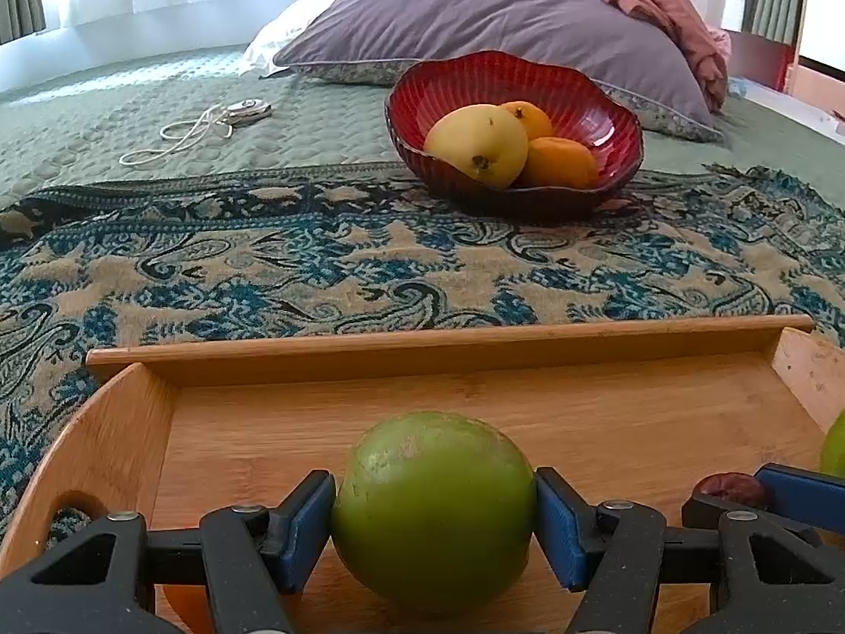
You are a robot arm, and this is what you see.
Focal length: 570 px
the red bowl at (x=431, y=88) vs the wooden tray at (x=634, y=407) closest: wooden tray
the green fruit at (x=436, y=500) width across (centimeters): 4.8
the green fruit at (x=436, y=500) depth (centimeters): 12.5
